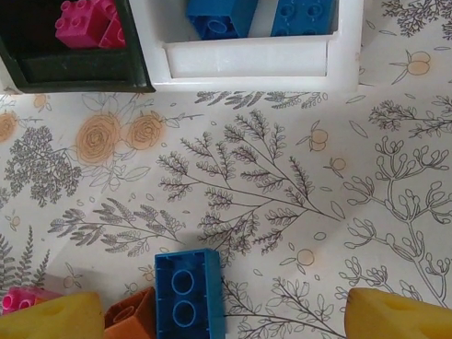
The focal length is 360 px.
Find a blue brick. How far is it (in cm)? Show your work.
Position in the image: (190, 298)
Endpoints: (156, 298), (222, 296)
Apparent size = √((222 - 156)² + (298 - 296)²) = 66 px
True size ≈ 3.5 cm
Distance from the camera = focal length × true size / apparent size = 360 × 3.5 / 66 = 19.1 cm
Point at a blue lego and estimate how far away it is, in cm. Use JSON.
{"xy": [306, 8], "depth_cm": 21.0}
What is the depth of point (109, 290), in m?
0.231
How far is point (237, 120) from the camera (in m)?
0.232
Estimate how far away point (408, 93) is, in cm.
19.9
